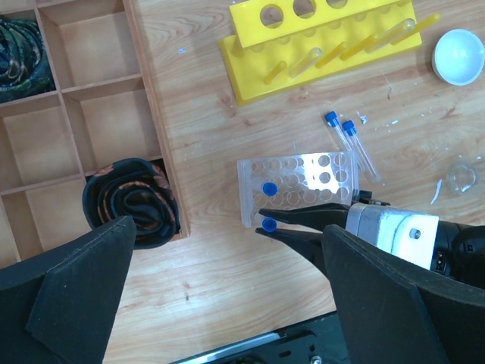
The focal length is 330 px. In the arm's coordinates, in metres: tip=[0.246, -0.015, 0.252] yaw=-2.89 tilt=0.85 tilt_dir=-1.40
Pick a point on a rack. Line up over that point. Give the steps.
Rack: at (296, 186)
Where the gripper would land: (211, 195)
Gap right in the picture ≈ 0.095 m
Gap up in the picture ≈ 0.013 m
Picture right, in the arm's axes = (cos(yaw), sin(yaw)) = (cos(-2.89), sin(-2.89)) = (-0.969, -0.249)
Picture up, in the arm's axes = (-sin(yaw), cos(yaw)) = (0.249, -0.969)
Move = gap right × picture right + gap up × picture up = 0.095 × (-0.969, -0.249) + 0.013 × (0.249, -0.969) = (-0.089, -0.036) m
New position = tip + move = (0.246, -0.015) + (-0.089, -0.036) = (0.157, -0.051) m
Length of the move = √((-0.089)² + (-0.036)²) = 0.096 m
Lined up before the move (within 0.02 m)? 0.096 ≥ 0.02, so no
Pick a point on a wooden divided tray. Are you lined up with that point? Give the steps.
Wooden divided tray: at (16, 136)
Where the gripper would land: (211, 195)
Gap right in the picture ≈ -0.218 m
Gap up in the picture ≈ 0.062 m
Picture right, in the arm's axes = (cos(yaw), sin(yaw)) = (cos(-2.89), sin(-2.89)) = (-0.969, -0.249)
Picture up, in the arm's axes = (-sin(yaw), cos(yaw)) = (0.249, -0.969)
Move = gap right × picture right + gap up × picture up = -0.218 × (-0.969, -0.249) + 0.062 × (0.249, -0.969) = (0.227, -0.006) m
New position = tip + move = (0.246, -0.015) + (0.227, -0.006) = (0.473, -0.021) m
Length of the move = √(0.227² + (-0.006)²) = 0.227 m
Lined up (within 0.02 m)? 0.227 ≥ 0.02, so no
